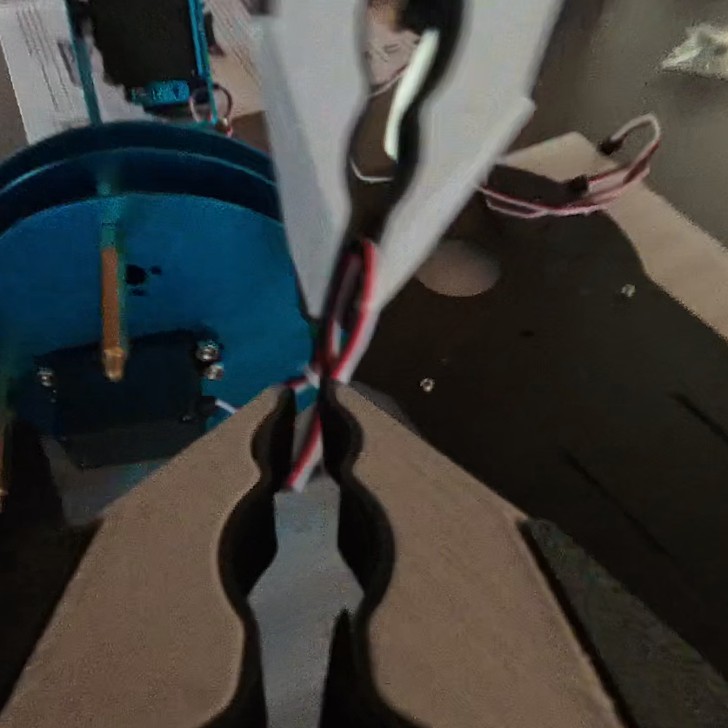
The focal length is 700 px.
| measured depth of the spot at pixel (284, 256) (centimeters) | 20 |
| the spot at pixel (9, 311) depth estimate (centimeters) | 19 |
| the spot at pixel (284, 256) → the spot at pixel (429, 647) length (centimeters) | 14 |
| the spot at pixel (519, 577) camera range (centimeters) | 8 |
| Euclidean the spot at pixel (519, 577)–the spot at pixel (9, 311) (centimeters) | 16 |
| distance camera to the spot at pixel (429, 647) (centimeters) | 7 |
